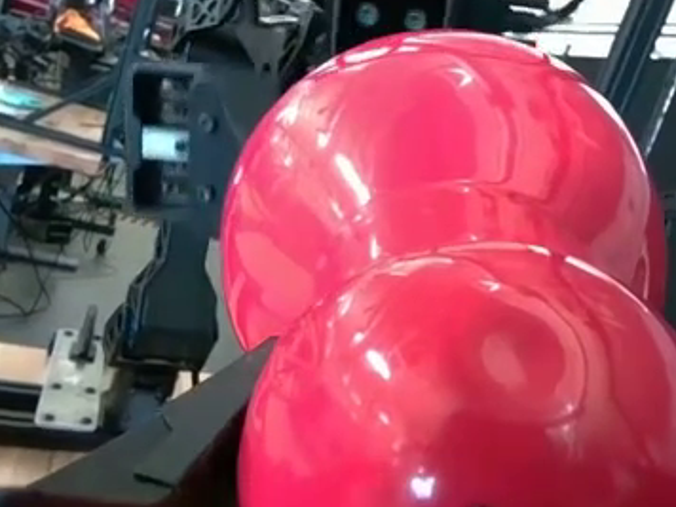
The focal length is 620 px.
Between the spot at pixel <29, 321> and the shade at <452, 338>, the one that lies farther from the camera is the spot at pixel <29, 321>.
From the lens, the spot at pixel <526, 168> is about 10 centimeters away.
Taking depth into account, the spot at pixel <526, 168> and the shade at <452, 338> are 4 centimeters apart.
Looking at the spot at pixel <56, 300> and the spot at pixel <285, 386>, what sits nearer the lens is the spot at pixel <285, 386>.
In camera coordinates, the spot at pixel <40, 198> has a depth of 314 centimeters.
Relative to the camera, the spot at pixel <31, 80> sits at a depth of 245 centimeters.
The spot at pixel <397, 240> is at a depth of 9 centimeters.
